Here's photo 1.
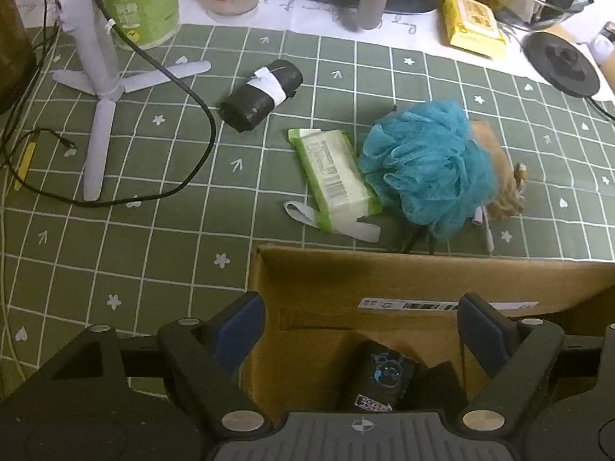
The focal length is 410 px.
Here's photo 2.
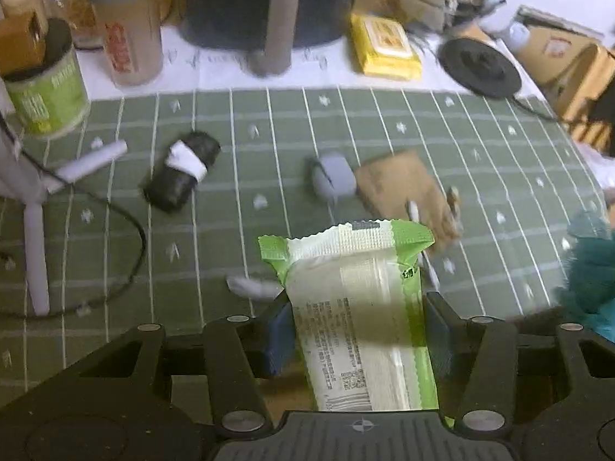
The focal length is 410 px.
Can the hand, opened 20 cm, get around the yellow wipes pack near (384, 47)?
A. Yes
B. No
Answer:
A. Yes
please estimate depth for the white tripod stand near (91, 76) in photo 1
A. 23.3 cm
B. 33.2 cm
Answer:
B. 33.2 cm
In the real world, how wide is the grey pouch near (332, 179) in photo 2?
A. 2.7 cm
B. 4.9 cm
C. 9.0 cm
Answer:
B. 4.9 cm
